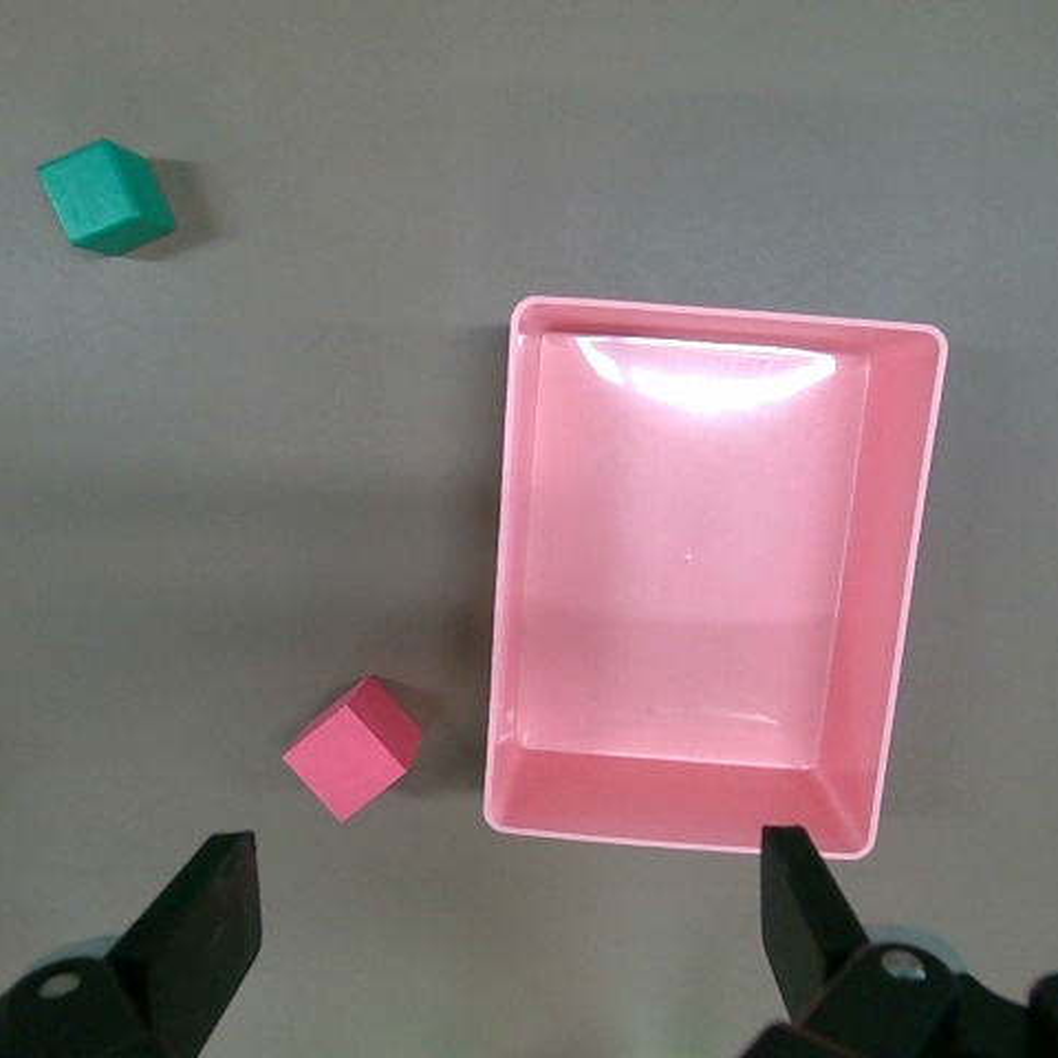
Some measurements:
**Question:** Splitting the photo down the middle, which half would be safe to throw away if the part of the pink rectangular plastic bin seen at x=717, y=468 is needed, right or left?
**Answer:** Left.

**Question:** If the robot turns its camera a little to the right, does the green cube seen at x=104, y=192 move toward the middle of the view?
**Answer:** No.

